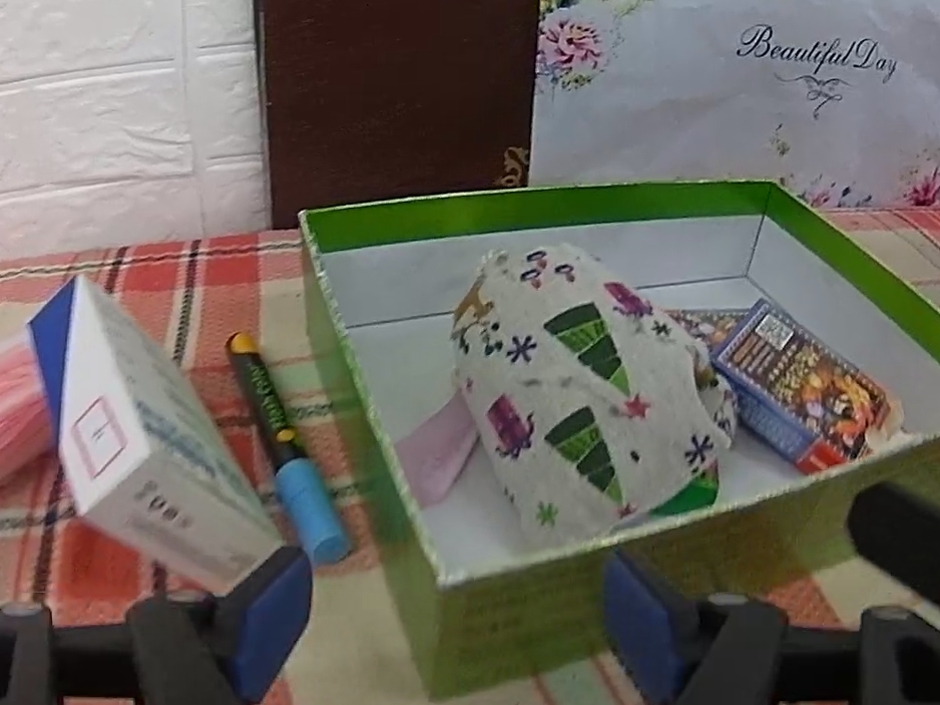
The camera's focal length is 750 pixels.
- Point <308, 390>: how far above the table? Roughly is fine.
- about 0 centimeters
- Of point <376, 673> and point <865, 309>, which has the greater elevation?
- point <865, 309>
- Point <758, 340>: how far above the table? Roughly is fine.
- about 4 centimeters
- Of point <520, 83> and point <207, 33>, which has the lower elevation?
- point <520, 83>
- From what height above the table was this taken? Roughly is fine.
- about 22 centimeters
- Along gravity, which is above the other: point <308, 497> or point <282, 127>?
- point <282, 127>
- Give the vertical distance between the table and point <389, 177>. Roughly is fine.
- about 3 centimeters
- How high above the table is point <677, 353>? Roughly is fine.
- about 7 centimeters
